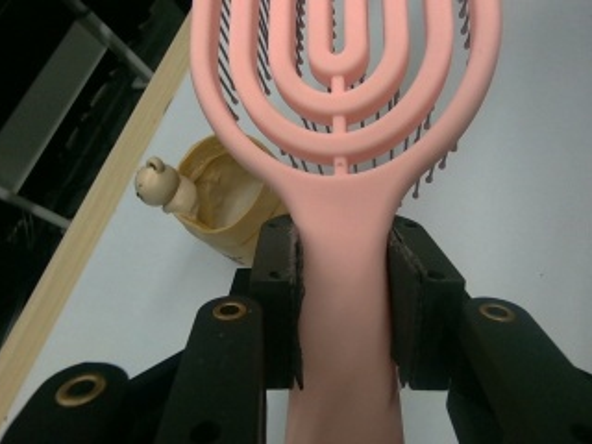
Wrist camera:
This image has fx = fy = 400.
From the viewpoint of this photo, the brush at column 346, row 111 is 94 millimetres away.
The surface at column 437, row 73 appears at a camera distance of 94 millimetres.
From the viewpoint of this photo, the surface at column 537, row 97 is 256 millimetres away.
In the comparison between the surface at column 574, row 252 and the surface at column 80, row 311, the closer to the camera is the surface at column 574, row 252.
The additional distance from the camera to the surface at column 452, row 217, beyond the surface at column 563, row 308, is 46 millimetres.
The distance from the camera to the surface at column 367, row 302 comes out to 87 millimetres.
